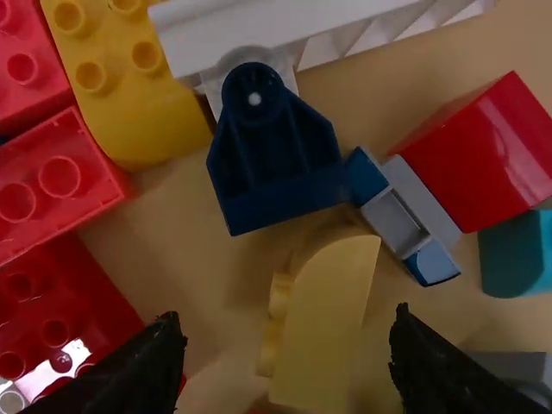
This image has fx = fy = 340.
Q1. Is my hand nearer to the yellow studded block seen at (128,96) or to the pale yellow curved block seen at (324,323)?
A1. The pale yellow curved block.

